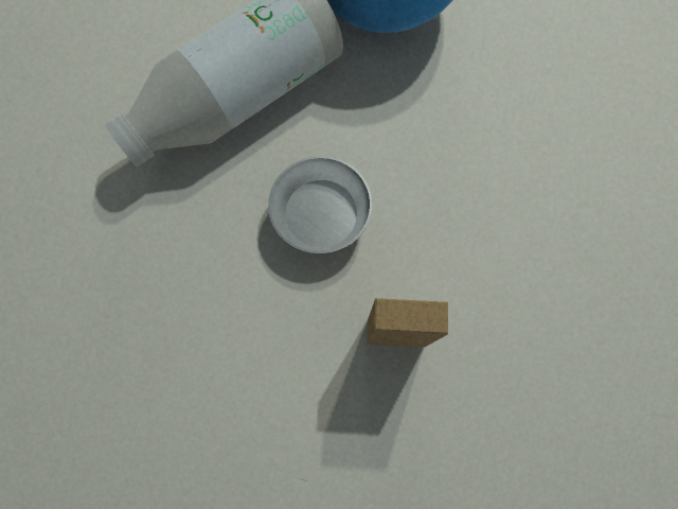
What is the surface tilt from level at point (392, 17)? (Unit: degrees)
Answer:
82°
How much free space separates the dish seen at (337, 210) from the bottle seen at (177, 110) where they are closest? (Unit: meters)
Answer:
0.04 m
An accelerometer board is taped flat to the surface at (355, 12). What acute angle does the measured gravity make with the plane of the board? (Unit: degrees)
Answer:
9°
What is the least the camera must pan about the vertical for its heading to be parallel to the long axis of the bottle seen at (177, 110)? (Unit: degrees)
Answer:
53°
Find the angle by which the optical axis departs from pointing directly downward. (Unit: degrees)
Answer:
16°
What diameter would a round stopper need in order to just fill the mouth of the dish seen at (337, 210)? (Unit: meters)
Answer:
0.06 m
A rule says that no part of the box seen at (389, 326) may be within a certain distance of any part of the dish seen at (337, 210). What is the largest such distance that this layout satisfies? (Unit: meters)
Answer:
0.04 m
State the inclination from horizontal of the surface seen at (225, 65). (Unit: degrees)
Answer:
23°
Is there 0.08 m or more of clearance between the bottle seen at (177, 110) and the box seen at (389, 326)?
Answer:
yes
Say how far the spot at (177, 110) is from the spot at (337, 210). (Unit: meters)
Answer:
0.11 m
